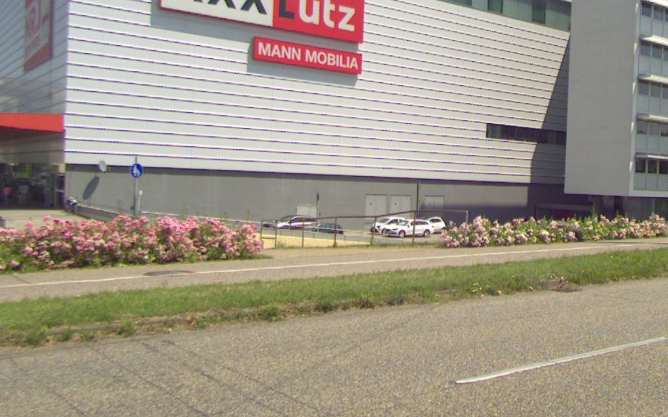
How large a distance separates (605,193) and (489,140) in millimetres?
13131

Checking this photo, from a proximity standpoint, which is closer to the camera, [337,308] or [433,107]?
[337,308]

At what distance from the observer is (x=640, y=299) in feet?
32.2

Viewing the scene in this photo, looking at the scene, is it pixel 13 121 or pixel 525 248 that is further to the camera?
pixel 13 121

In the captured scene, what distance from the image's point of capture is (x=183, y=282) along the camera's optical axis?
10603mm

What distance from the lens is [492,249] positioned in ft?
52.4

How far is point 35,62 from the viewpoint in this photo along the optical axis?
6272cm

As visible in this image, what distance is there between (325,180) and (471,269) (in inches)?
2109

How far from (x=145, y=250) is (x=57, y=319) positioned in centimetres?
540

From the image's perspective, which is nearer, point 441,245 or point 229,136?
point 441,245

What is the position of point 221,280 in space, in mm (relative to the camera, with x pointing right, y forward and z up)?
(-1568, 10755, -992)

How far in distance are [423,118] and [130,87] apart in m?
27.3

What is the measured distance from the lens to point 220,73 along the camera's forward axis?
59.2 m

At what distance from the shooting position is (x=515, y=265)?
12079 mm

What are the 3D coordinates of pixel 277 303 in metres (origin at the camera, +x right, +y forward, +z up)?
(-0.64, 8.80, -1.09)

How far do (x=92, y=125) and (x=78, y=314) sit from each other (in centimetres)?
4922

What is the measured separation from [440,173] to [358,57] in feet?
46.3

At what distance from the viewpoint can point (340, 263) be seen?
1304 centimetres

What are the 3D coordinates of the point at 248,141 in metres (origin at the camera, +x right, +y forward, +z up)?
(-6.82, 60.64, 5.30)

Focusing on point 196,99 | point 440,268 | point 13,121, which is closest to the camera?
point 440,268

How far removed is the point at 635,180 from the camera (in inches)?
2400

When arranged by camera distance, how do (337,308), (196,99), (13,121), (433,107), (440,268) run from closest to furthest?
(337,308) < (440,268) < (13,121) < (196,99) < (433,107)

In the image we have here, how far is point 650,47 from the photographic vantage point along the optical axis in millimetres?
61390
